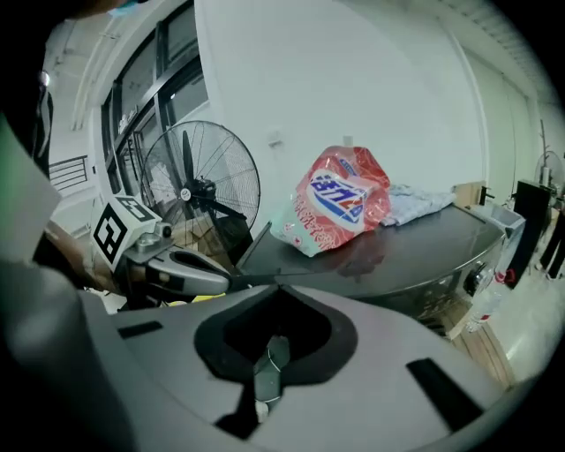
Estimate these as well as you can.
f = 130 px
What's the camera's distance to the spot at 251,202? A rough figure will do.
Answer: The spot at 251,202 appears at a camera distance of 0.71 m.
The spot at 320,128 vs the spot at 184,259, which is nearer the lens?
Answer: In this photo, of the spot at 320,128 and the spot at 184,259, the one closer to the camera is the spot at 184,259.
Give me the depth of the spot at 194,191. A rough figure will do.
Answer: The spot at 194,191 has a depth from the camera of 0.64 m.
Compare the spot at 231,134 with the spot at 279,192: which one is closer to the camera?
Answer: Comparing how far the spot at 231,134 and the spot at 279,192 are from the camera, the nearer is the spot at 231,134.
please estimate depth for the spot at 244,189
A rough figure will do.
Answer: The distance between the camera and the spot at 244,189 comes out to 0.69 m.
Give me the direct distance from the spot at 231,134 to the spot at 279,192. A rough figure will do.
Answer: Between the spot at 231,134 and the spot at 279,192, the distance is 0.46 m.
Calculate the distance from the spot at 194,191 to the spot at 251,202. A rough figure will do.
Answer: The spot at 251,202 lies at a distance from the spot at 194,191 of about 0.32 m.
